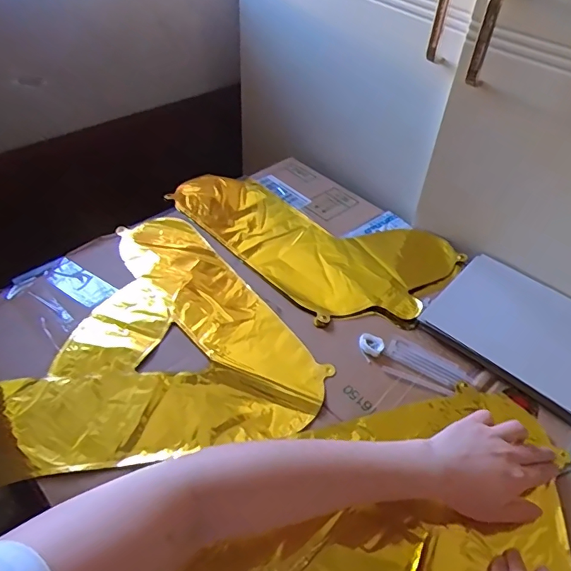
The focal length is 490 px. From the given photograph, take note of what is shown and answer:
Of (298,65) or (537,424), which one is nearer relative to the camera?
(537,424)

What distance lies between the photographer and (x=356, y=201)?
0.792 metres

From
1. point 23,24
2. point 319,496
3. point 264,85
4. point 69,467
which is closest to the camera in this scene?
point 319,496

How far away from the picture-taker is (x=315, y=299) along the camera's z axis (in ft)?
2.012

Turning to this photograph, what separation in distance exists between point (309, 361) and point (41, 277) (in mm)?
367

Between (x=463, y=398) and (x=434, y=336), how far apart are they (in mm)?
88

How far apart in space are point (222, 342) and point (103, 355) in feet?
0.429

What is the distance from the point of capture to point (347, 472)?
1.243 feet

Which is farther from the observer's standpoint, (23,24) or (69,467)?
(23,24)

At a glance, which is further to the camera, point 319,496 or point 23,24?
point 23,24

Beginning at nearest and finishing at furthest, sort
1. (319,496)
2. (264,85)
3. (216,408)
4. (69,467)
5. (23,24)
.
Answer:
(319,496)
(69,467)
(216,408)
(23,24)
(264,85)

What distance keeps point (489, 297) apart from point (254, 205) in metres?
0.368

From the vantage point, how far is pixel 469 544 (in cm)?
42.3

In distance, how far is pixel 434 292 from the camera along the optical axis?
644 millimetres

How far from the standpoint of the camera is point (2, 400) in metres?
0.490

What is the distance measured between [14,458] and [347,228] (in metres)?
0.512

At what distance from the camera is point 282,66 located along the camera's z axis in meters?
1.065

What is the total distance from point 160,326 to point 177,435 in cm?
14.6

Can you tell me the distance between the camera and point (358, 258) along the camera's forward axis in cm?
67.7

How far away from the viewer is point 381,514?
45.4 cm

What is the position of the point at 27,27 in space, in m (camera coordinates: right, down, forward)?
(-0.303, -0.303, 0.572)

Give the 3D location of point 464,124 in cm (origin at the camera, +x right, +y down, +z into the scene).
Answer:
(22.8, -20.4, 61.9)

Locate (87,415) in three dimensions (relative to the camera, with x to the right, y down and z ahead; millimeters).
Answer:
(-200, 131, 491)
